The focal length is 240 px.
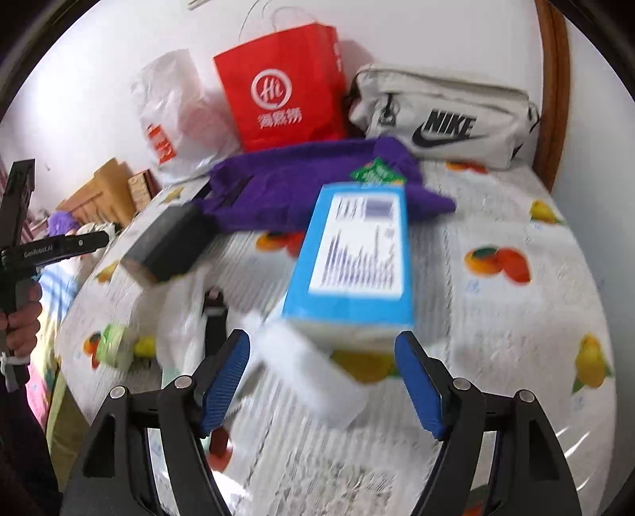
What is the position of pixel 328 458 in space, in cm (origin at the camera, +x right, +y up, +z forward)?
(0.4, -13.5, 13.7)

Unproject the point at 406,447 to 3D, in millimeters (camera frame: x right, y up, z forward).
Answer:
(59, -125, 132)

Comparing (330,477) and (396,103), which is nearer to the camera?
(330,477)

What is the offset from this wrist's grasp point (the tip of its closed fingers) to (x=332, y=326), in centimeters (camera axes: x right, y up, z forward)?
(0.5, 0.0, 2.8)

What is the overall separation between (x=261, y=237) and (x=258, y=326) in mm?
140

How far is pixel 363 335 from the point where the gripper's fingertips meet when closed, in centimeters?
4.2

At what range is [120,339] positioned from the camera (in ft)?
0.648

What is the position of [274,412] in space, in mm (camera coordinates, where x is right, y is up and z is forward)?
(-38, -112, 167)

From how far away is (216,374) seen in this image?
76 millimetres

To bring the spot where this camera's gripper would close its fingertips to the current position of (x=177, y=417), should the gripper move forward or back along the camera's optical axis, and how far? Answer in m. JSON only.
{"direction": "back", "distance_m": 0.077}

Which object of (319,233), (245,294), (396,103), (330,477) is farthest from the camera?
(396,103)

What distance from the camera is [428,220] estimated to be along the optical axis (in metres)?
0.279

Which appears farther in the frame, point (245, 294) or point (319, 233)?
point (245, 294)

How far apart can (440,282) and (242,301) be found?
203 mm

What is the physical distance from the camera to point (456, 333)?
183 mm

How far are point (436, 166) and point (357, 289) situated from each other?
33.5 centimetres

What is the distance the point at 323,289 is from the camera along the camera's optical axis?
16.8 cm

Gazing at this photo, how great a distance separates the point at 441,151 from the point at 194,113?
50.4 cm

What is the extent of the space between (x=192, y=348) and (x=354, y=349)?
0.138 m

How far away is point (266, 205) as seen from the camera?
11.44 inches

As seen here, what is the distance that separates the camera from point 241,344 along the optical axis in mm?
101

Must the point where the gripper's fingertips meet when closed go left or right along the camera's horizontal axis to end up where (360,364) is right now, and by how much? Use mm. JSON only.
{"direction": "right", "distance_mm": 29}

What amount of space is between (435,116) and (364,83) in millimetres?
139

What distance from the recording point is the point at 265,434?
0.510ft

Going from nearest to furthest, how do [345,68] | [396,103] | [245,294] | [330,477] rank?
1. [330,477]
2. [245,294]
3. [396,103]
4. [345,68]

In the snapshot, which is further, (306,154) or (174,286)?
(306,154)

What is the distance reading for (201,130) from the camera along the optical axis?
1.384 ft
